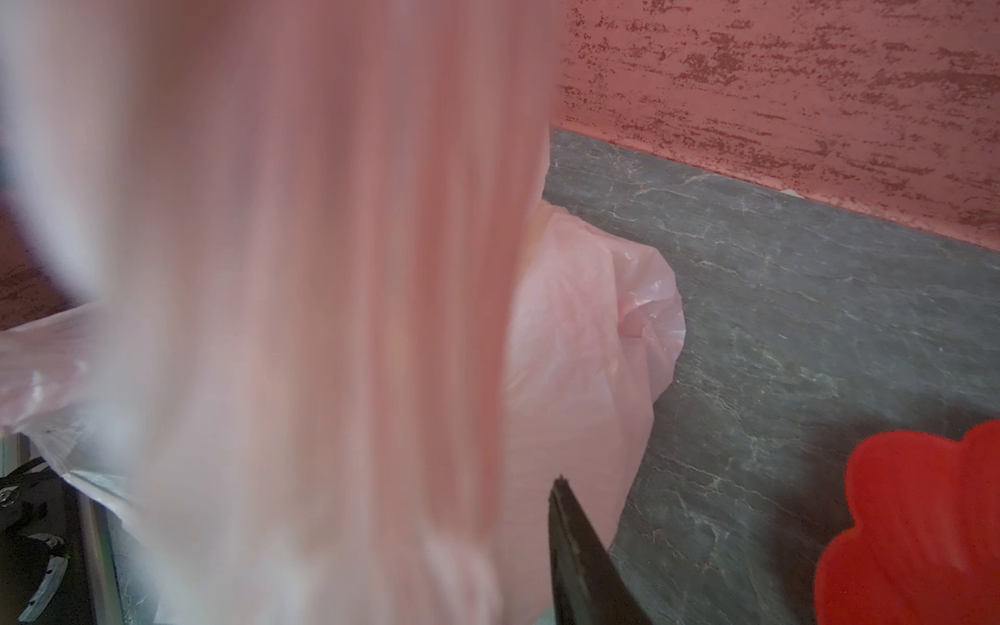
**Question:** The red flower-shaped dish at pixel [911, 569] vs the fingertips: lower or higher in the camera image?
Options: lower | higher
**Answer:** lower

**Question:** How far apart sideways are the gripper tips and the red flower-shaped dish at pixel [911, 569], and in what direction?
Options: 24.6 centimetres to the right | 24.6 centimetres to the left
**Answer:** 24.6 centimetres to the right

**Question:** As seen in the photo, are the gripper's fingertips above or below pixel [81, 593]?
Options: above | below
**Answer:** above

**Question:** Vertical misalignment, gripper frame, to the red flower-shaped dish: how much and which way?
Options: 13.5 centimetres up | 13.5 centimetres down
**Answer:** 13.5 centimetres down

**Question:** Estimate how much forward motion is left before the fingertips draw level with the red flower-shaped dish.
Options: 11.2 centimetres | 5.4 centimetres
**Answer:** 5.4 centimetres

